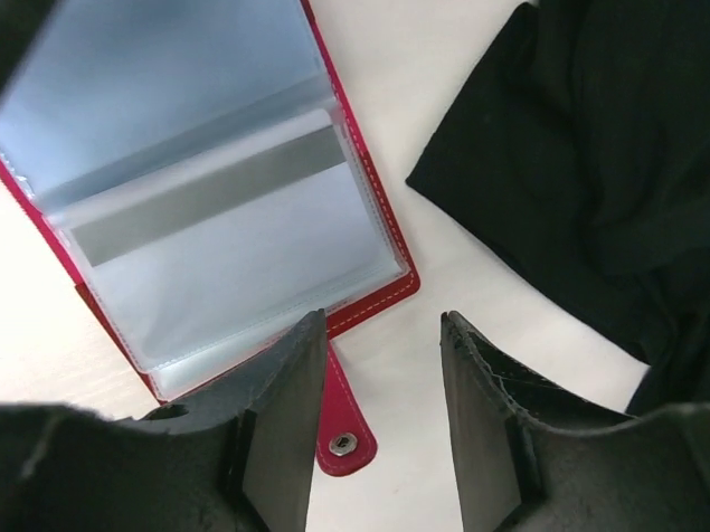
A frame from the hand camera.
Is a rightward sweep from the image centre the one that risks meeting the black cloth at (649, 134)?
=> yes
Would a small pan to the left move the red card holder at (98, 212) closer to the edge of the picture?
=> no
